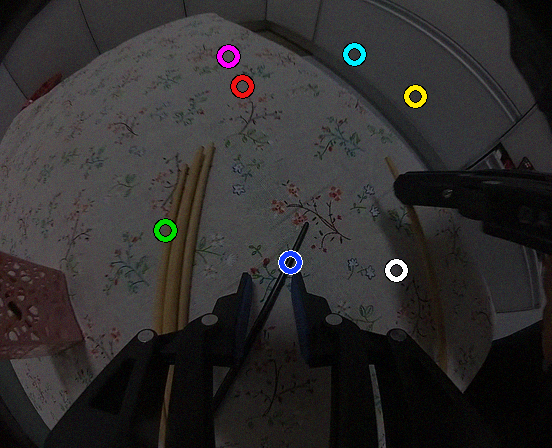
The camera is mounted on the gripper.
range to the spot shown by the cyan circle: 51.3 centimeters
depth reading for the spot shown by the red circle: 18.6 centimeters
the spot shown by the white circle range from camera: 13.6 centimeters
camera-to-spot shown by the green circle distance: 13.8 centimeters
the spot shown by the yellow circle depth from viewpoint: 43.0 centimeters
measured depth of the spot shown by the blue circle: 13.5 centimeters
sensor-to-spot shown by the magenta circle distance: 20.4 centimeters
